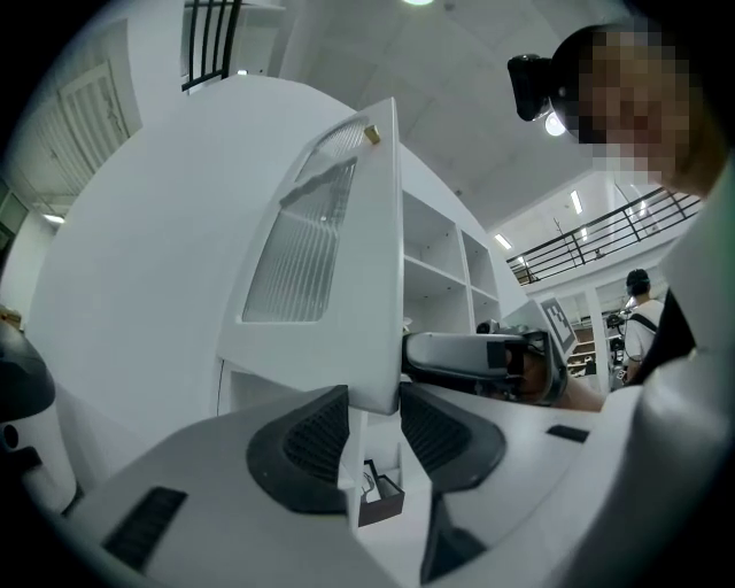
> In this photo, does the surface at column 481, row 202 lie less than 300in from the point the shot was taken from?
yes
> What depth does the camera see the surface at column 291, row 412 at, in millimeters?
Its depth is about 65mm.
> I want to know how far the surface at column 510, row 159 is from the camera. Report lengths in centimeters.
253.5cm from the camera.
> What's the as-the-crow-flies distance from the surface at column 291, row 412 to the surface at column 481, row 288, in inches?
Best guess: 38.7in.
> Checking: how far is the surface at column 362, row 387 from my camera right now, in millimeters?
I'd say 105mm.
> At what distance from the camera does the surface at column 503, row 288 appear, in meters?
Somewhere near 1.408m.
